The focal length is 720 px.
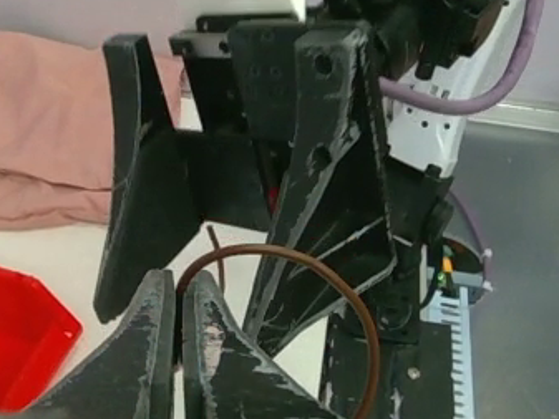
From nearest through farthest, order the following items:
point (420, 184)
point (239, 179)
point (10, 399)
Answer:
point (239, 179) → point (10, 399) → point (420, 184)

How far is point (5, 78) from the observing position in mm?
894

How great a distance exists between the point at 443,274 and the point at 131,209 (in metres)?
0.512

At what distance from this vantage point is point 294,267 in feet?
0.867

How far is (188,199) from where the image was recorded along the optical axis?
0.333 metres

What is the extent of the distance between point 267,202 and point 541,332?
1.606 feet

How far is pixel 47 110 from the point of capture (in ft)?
2.796

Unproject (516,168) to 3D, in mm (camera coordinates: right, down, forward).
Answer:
(275, -50, 885)

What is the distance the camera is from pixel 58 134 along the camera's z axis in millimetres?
827

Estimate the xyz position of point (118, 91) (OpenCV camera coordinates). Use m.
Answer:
(-0.071, -0.052, 0.307)

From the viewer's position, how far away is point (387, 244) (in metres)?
0.295

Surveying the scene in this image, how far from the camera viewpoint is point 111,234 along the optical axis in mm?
298

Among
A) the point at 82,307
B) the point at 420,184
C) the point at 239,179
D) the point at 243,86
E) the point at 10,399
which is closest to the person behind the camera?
the point at 243,86

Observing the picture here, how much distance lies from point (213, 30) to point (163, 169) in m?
0.064

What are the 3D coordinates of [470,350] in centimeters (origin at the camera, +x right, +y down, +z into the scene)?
(17.5, 13.1, 70.0)

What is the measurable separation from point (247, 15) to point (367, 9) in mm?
70

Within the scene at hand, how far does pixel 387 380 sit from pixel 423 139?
8.56 inches

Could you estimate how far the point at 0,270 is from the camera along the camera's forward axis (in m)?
0.614

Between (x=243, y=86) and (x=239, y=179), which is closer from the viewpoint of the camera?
(x=243, y=86)

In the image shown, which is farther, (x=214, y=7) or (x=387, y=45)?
(x=387, y=45)

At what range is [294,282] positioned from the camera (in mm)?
267

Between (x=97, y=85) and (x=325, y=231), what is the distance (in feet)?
2.306

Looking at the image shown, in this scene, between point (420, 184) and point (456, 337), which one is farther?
point (456, 337)
